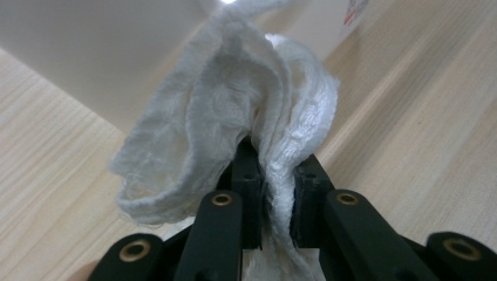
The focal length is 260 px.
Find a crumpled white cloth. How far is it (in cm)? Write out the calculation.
Location: (235, 88)
Endpoints: (131, 130), (318, 144)
Span in pixels = √((318 - 131)² + (144 - 130)²) = 188 px
Physical span ≈ 6.7 cm
Distance from the camera = focal length · physical span / span in pixels = 260 · 6.7 / 188 = 9.3 cm
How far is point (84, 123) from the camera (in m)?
0.176
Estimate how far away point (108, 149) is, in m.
0.165
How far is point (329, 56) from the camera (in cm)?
16.7
